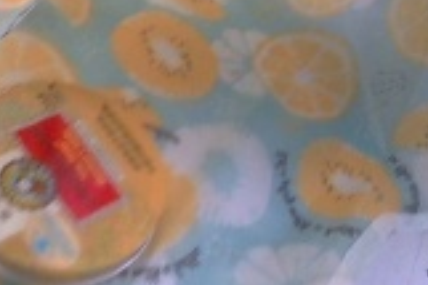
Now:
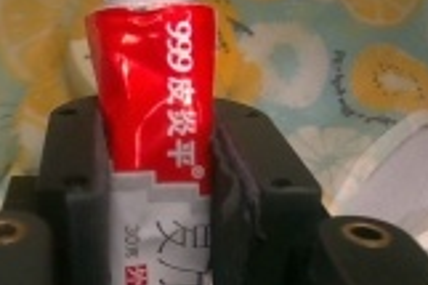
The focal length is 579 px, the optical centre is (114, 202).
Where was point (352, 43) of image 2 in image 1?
[292, 142]
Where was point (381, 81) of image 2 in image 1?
[332, 183]
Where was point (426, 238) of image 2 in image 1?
out of view
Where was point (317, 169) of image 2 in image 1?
out of view
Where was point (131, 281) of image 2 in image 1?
out of view
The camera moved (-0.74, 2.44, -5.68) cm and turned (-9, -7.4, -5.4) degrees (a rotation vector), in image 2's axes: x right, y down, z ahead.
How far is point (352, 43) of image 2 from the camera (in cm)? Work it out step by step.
Same point in image 1: (292, 142)
Lens distortion: small
Without the rotation = (292, 142) rotated by (9, 7.4, 5.4) degrees = (394, 65)
Shift in x = 394 - 352 = 42 px
Pixels from centre = 394 - 114 = 280 px
Depth = (focal length * move right - pixels from centre * move ahead) / shift = (579 * (-0.74) - 280 * (-5.68)) / 42 = (-428.46 - (-1590.4)) / 42 = 1161.94 / 42 = 27.7 cm
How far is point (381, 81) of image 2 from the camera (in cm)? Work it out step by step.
Same point in image 1: (332, 183)
Lens distortion: small
Without the rotation = (332, 183) rotated by (9, 7.4, 5.4) degrees = (432, 113)
Shift in x = 432 - 381 = 51 px
Pixels from centre = 432 - 114 = 318 px
Depth = (focal length * move right - pixels from centre * move ahead) / shift = (579 * (-0.74) - 318 * (-5.68)) / 51 = (-428.46 - (-1806.24)) / 51 = 1377.78 / 51 = 27.0 cm
